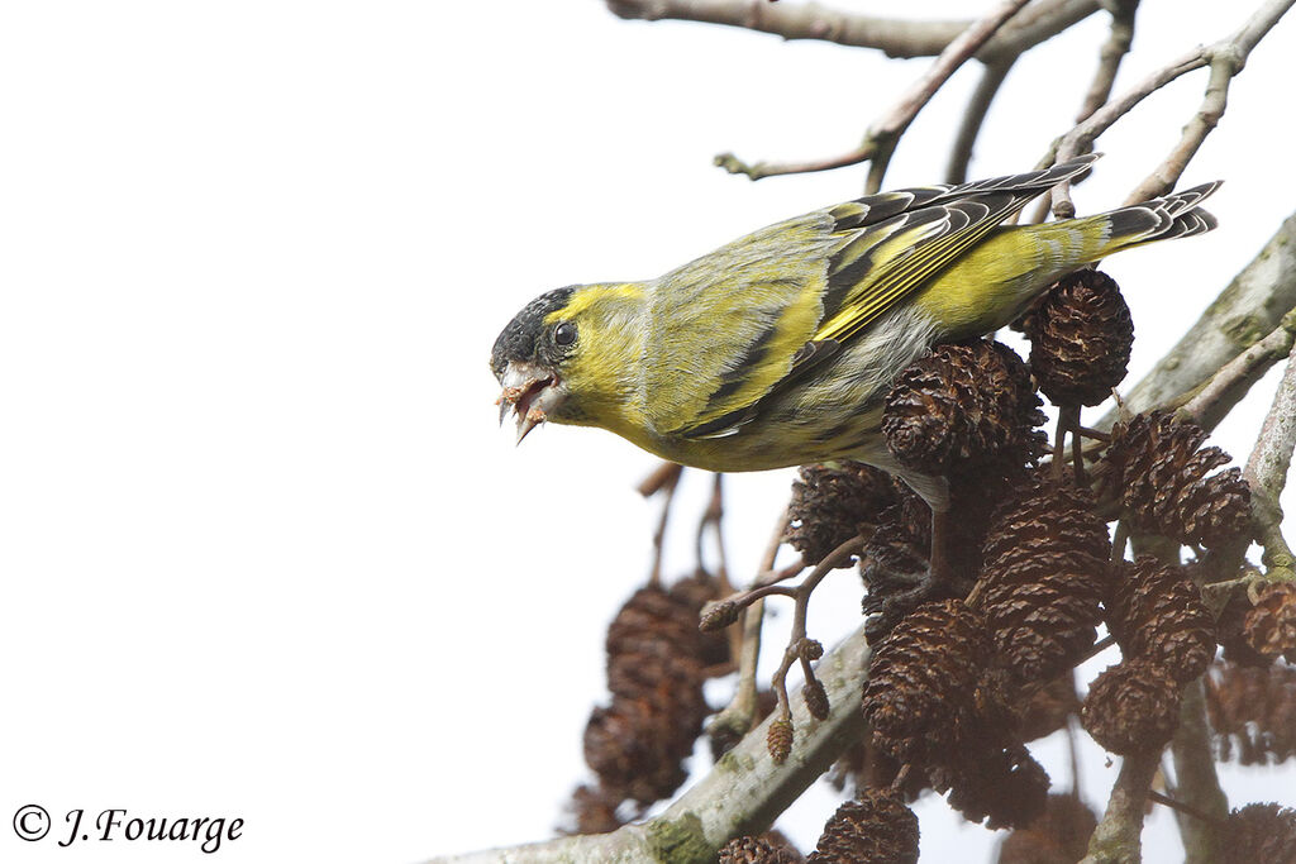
Find the distance between the siskin and the camera. (Unit: cm) Format: JSON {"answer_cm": 32.4}
What's the 3D distance the siskin at column 808, row 320 to the alder cone at column 1043, row 581? (Unit: cm) Format: JSON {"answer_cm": 8.1}
I wonder if the spot at column 776, row 302 is further away from the camera than the spot at column 970, row 703. Format: JSON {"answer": true}
Tell me how far into the scene the alder cone at column 1043, row 581 sits, measured from the camera. (Unit: cm) Format: JSON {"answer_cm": 25.7}
Along the viewing direction, how far away is the spot at column 954, row 290? (Unit: cm) Format: JSON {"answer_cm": 30.7}
